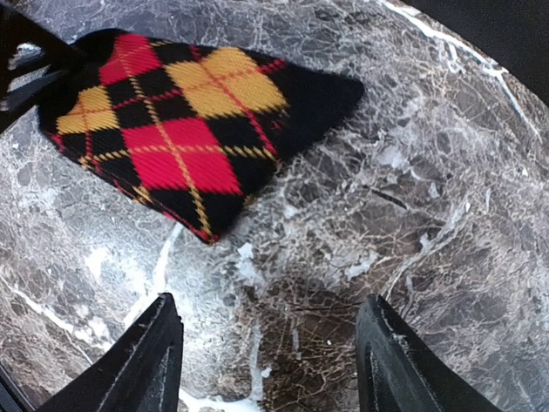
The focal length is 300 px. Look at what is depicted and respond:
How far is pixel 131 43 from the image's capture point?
0.439 feet

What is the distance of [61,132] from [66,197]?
36 mm

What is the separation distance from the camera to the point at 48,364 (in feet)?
0.41

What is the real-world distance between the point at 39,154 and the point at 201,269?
13.1 cm

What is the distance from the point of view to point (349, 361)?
11.4 centimetres

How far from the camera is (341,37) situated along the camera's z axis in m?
0.14

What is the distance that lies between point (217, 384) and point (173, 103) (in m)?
0.13

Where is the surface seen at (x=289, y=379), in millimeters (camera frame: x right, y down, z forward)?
(7, 75, 115)

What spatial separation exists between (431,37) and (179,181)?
153mm

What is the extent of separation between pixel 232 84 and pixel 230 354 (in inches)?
4.69

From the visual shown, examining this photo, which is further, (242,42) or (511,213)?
(242,42)

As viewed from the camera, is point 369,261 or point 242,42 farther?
point 242,42

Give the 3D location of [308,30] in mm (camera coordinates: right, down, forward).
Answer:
(19, -93, 139)

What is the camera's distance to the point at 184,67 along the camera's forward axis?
0.13m

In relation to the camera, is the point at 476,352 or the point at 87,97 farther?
the point at 87,97

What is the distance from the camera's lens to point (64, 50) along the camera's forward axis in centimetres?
12.4

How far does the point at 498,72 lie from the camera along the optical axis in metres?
0.13

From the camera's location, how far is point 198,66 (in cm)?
12.9

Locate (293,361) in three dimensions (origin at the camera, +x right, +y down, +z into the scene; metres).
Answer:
(0.008, 0.066, 0.116)

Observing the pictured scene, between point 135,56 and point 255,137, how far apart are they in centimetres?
8.2

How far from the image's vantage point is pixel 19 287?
0.13 metres
